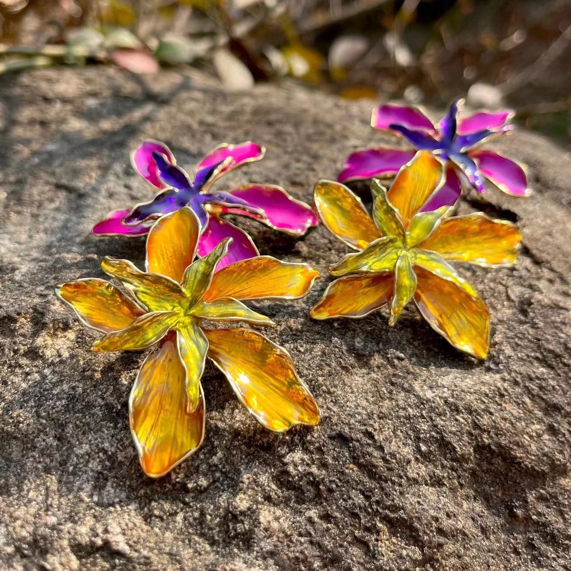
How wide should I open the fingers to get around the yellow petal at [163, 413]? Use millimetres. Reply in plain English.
Measured across, the yellow petal at [163, 413] comes to 14 millimetres.
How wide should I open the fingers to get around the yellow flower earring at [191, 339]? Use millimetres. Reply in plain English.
Measured across, the yellow flower earring at [191, 339] comes to 46 millimetres.
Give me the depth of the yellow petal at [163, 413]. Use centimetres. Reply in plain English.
The yellow petal at [163, 413] is at a depth of 15.7 centimetres.
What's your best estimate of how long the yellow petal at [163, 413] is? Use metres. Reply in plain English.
Measured along its longest side, the yellow petal at [163, 413] is about 0.025 metres.
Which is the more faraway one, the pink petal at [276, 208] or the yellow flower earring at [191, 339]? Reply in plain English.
For the pink petal at [276, 208] versus the yellow flower earring at [191, 339], the deeper object is the pink petal.
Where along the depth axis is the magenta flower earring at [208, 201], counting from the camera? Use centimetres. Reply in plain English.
The z-distance from the camera to the magenta flower earring at [208, 201] is 18.6 centimetres.
